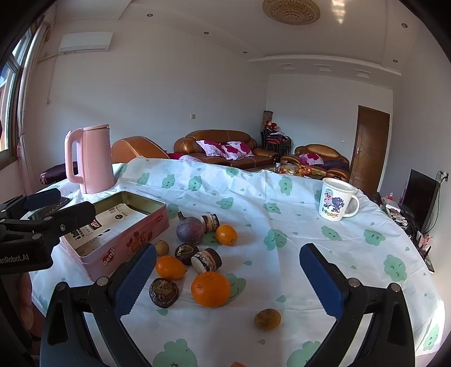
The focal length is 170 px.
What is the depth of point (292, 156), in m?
3.505
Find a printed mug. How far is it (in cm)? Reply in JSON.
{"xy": [337, 192], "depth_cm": 37.1}
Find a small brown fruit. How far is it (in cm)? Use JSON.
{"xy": [268, 319], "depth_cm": 14.7}
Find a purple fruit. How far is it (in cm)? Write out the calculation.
Pixel: (190, 231)
Opposite edges: (177, 226), (205, 229)
Span in pixels = √((205 - 177)² + (229 - 226)²) = 28 px
Physical span ≈ 4.7 cm
Distance = focal length × physical span / span in pixels = 170 × 4.7 / 28 = 28.5 cm
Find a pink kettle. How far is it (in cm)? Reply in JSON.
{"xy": [94, 177], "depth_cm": 42.9}
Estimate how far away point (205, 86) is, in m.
2.867
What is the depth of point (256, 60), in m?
3.281
